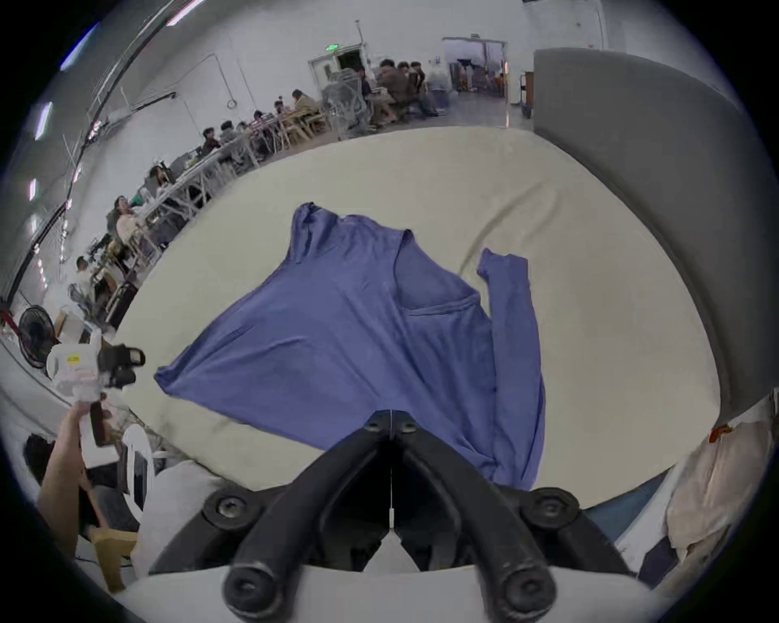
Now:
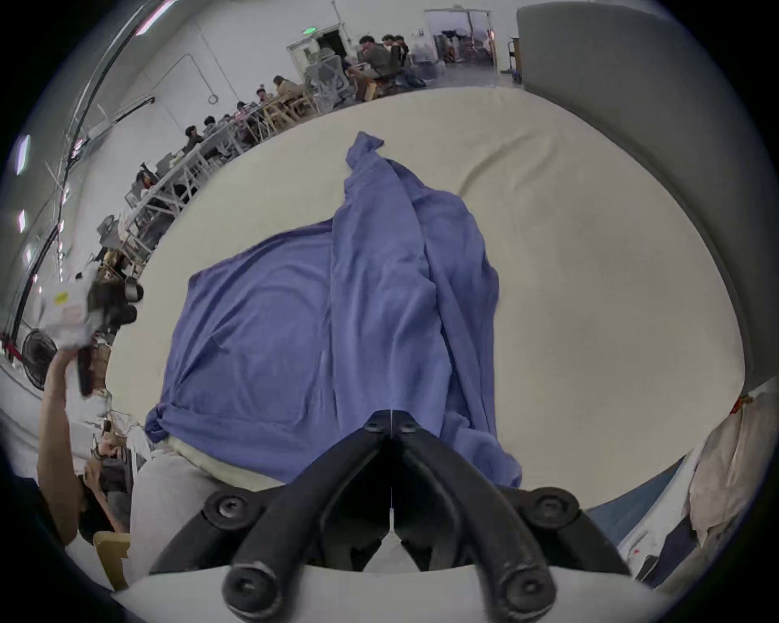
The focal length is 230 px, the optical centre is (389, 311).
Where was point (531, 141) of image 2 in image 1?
[538, 193]
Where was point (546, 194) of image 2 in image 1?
[547, 248]
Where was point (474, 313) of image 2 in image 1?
[484, 350]
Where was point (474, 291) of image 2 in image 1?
[486, 333]
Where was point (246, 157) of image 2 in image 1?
[264, 171]
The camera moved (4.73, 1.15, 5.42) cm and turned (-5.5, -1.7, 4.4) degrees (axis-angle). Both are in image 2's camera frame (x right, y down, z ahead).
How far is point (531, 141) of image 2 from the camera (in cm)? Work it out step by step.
Match in image 1: (538, 193)
Lens distortion: too large to triangulate
Estimated depth ≈ 35.6 cm
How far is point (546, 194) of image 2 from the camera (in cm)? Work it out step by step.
Match in image 1: (547, 248)
Lens distortion: too large to triangulate
Estimated depth ≈ 27.3 cm
